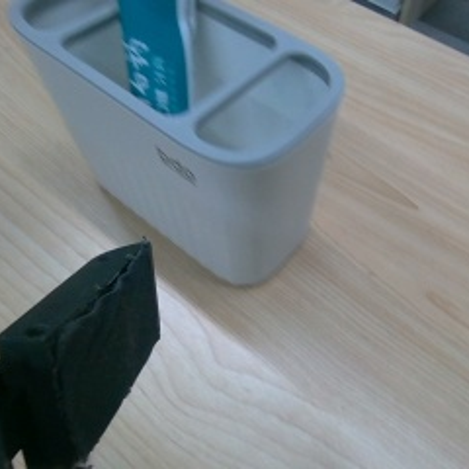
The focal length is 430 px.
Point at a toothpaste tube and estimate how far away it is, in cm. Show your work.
Position in the image: (159, 20)
Endpoints: (126, 56), (190, 56)
Apparent size = 190 − 126 = 64 px
Real size ≈ 3.0 cm
Depth = focal length × real size / apparent size = 430 × 3.0 / 64 = 20.2 cm
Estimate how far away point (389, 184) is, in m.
0.30
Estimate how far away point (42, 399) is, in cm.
5.9
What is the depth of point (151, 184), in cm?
20.7
